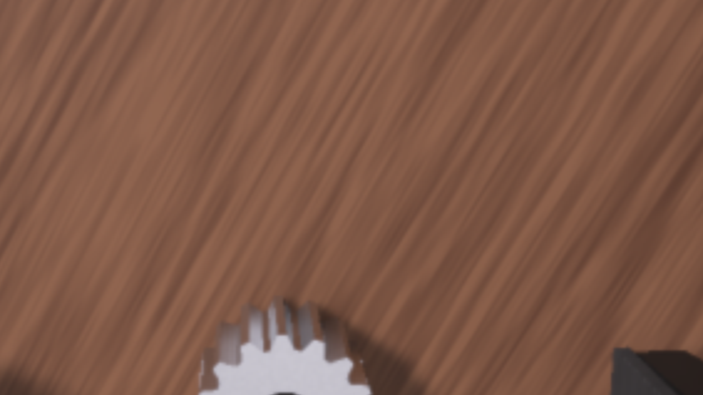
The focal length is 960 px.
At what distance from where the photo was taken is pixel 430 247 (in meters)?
0.141

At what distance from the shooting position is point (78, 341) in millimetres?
140

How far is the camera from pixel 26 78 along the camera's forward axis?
0.420 feet

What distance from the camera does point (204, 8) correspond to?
0.128 m

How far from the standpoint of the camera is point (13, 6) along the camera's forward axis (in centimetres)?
12.5
